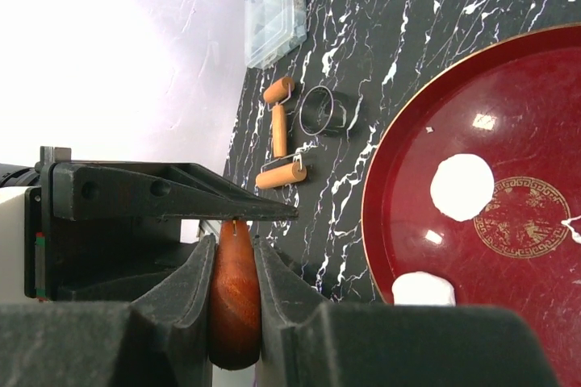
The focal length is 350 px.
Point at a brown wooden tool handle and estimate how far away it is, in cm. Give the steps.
Location: (279, 120)
Opposite edges: (279, 105), (280, 156)
Size in pixels = sqrt((280 - 279)^2 + (156 - 105)^2) = 51 px
Physical size ≈ 8.9 cm
Depth = focal length * physical size / size in pixels = 350 * 8.9 / 51 = 61.1 cm
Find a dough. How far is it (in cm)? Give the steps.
Location: (462, 185)
Opposite edges: (448, 216), (478, 156)
Size in pixels = sqrt((478 - 448)^2 + (216 - 156)^2) = 67 px
Physical size ≈ 6.3 cm
Depth = focal length * physical size / size in pixels = 350 * 6.3 / 67 = 32.9 cm
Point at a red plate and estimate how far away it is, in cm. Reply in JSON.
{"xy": [498, 106], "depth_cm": 31.8}
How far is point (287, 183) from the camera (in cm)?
56.7
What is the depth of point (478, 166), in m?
0.326
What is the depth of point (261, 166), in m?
0.670
